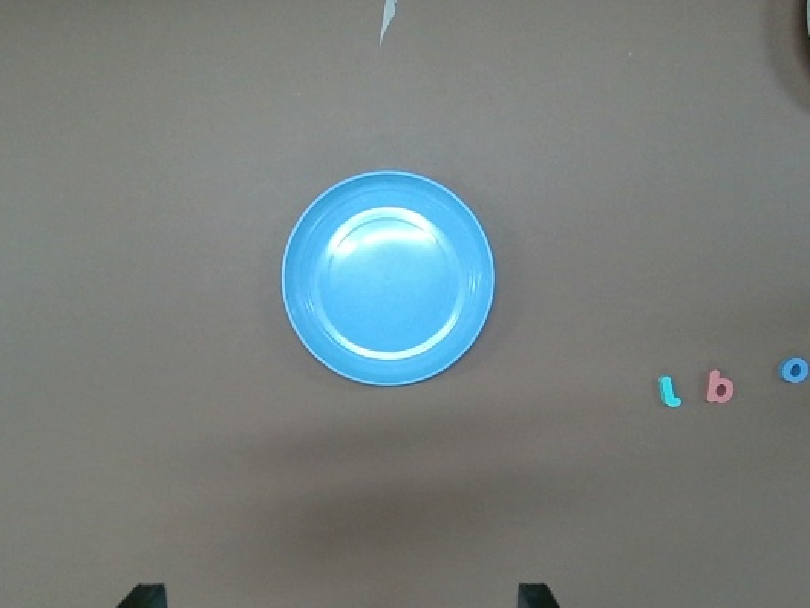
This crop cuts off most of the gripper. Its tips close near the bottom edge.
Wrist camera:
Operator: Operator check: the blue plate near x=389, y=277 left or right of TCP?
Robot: My answer: right.
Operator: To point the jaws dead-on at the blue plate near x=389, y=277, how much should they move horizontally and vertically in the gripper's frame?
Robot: Move 0.017 m to the right and 0.117 m up.
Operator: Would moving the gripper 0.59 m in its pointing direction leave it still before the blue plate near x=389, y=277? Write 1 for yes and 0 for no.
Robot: 0
